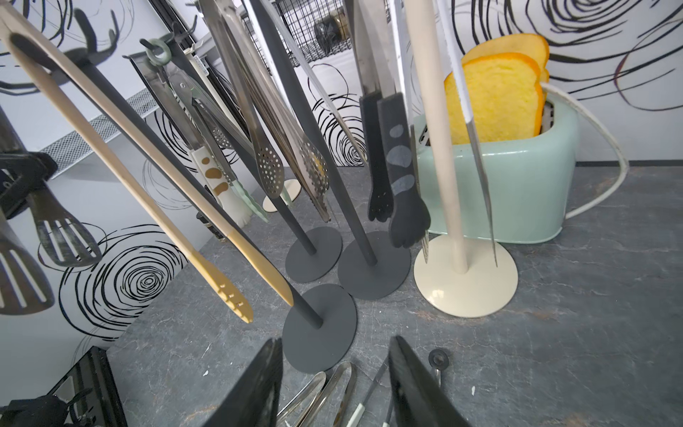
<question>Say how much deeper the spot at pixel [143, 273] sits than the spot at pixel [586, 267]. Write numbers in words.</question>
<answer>forty-one centimetres</answer>
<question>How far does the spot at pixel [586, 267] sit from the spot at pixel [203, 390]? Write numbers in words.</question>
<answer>sixty-one centimetres</answer>
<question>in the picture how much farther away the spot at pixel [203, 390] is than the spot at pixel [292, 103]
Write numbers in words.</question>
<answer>sixteen centimetres</answer>
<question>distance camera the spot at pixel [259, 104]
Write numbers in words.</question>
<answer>twenty-two centimetres</answer>
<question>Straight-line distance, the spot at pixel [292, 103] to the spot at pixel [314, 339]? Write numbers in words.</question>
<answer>thirty-three centimetres</answer>
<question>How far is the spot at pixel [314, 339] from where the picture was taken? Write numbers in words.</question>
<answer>thirty-nine centimetres</answer>
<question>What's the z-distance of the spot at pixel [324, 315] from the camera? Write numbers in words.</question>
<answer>forty-one centimetres</answer>
